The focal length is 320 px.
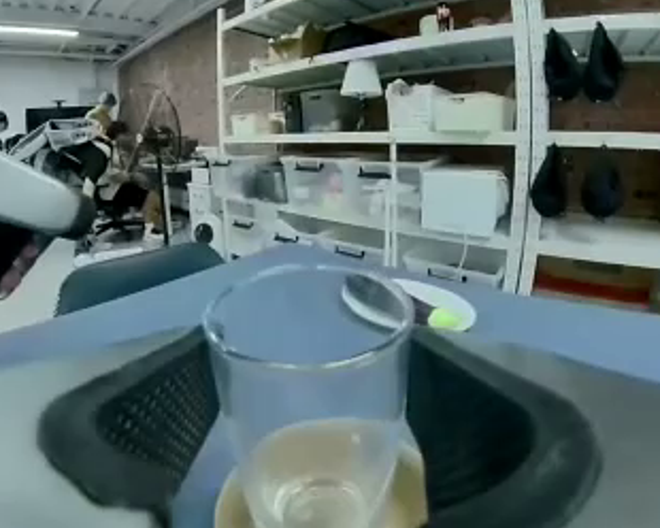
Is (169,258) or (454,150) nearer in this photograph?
(169,258)

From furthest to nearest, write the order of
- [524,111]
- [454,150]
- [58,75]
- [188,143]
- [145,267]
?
[58,75], [188,143], [454,150], [524,111], [145,267]

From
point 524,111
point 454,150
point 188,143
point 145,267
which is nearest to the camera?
point 145,267

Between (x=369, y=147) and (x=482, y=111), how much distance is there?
3.254 feet

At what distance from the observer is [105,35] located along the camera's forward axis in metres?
3.23

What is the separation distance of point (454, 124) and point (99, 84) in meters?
5.69

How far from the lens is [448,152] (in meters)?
1.74

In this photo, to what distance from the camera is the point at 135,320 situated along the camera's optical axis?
0.40 m

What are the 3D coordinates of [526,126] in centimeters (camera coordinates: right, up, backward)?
(73.6, 46.2, -100.4)

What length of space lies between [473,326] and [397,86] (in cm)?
124.6

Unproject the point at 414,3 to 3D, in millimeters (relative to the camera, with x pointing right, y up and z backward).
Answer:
(534, 1511, -1465)

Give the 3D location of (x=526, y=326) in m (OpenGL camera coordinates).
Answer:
(0.242, -0.088, -0.380)

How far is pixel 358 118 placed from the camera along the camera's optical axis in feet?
5.32

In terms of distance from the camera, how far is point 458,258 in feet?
4.61

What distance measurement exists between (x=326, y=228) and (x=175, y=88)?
3.08 metres

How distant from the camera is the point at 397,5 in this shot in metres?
1.51

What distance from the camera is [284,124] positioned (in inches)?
70.97

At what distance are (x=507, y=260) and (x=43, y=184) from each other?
139.0 centimetres

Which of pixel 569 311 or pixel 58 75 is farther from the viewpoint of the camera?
pixel 58 75

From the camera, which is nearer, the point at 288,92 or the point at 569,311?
the point at 569,311

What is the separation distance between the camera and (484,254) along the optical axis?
1.37 metres

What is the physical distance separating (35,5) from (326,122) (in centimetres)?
412.8

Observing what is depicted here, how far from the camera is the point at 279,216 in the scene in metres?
1.95
